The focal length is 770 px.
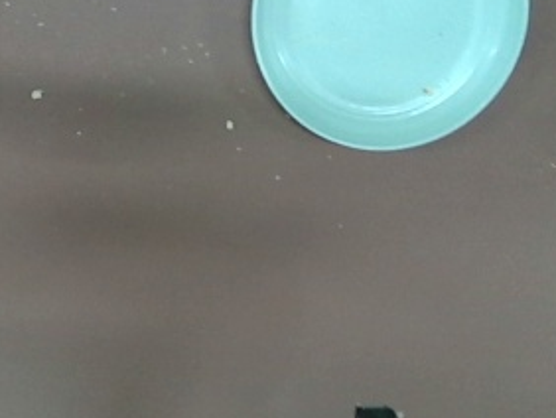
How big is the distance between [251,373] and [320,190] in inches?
6.91

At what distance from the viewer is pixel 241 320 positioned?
0.656 metres

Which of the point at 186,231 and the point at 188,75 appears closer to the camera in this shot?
the point at 188,75

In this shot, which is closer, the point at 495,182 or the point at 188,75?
the point at 188,75

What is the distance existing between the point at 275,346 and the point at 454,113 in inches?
9.61

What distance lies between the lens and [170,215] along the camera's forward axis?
615 millimetres

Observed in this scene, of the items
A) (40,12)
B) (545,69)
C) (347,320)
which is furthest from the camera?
(347,320)

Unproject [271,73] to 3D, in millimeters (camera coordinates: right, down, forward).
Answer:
(-6, -100, 561)

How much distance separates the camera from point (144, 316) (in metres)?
0.646

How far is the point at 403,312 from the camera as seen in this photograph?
0.666 metres

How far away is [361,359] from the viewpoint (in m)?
0.680

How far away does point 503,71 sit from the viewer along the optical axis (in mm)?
578

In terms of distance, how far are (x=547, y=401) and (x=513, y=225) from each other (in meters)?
0.171

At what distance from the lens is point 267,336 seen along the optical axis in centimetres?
66.3

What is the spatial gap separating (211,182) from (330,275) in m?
0.127

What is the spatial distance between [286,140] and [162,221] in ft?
0.391

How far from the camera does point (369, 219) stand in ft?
2.076

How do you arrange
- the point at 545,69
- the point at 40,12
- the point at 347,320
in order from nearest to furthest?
1. the point at 40,12
2. the point at 545,69
3. the point at 347,320

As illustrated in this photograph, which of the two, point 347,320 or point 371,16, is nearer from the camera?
point 371,16

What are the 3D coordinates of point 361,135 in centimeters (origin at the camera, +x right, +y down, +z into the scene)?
(6.2, -5.7, 59.1)

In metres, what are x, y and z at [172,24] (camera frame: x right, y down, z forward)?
(-0.079, -0.138, 0.559)

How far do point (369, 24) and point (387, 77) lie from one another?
0.043 meters

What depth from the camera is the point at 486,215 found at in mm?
641
